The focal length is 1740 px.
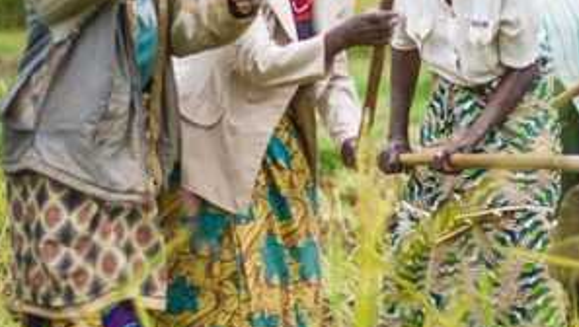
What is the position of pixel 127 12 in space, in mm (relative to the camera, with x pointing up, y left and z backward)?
(356, 381, -4112)

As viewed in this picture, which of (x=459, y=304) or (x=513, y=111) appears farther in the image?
(x=513, y=111)

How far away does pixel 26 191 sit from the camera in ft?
13.3

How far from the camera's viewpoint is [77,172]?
3.98m

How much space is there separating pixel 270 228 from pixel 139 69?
835mm

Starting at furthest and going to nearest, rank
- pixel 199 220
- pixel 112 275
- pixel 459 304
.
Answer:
pixel 199 220, pixel 112 275, pixel 459 304

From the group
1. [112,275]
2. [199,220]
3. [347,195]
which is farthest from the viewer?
[347,195]

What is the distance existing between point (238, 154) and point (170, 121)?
1.13ft

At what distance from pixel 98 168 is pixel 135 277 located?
0.86 feet

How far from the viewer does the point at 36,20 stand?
4.10 meters

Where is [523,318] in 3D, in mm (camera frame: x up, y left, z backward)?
(-432, -652, -4844)

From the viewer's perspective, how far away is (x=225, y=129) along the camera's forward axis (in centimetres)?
474

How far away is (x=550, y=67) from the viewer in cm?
560

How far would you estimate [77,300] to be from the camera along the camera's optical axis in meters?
3.97

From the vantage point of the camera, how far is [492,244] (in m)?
4.73

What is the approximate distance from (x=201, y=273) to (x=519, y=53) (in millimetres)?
1071

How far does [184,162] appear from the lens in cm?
470

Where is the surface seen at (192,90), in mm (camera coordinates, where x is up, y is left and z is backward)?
(200, 266, -4775)

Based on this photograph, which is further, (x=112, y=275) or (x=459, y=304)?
(x=112, y=275)

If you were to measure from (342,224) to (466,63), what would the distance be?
1555 millimetres

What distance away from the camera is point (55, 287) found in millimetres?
3987

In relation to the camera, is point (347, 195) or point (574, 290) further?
point (347, 195)

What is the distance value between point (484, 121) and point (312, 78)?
51 centimetres
